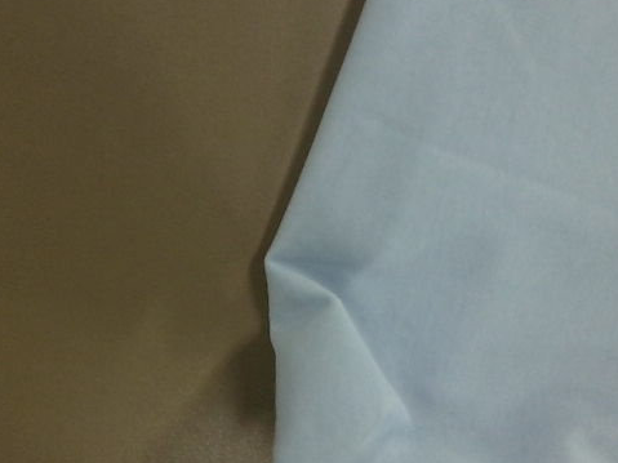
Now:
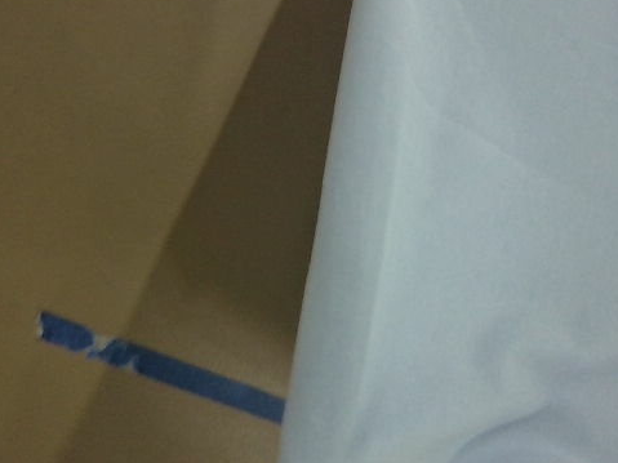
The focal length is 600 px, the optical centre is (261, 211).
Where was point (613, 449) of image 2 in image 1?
out of view
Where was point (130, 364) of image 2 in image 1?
out of view
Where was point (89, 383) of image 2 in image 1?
out of view
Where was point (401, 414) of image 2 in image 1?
out of view
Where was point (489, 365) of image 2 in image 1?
out of view
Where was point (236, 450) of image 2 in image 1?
out of view
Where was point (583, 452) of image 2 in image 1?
out of view
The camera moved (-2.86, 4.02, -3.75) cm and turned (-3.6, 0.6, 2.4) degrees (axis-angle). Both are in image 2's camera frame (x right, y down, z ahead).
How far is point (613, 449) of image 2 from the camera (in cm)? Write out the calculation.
In image 1: out of view, so can't triangulate
Estimated depth ≈ 23.2 cm
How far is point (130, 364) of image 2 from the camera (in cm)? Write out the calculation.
In image 1: out of view, so can't triangulate
Estimated depth ≈ 21.3 cm
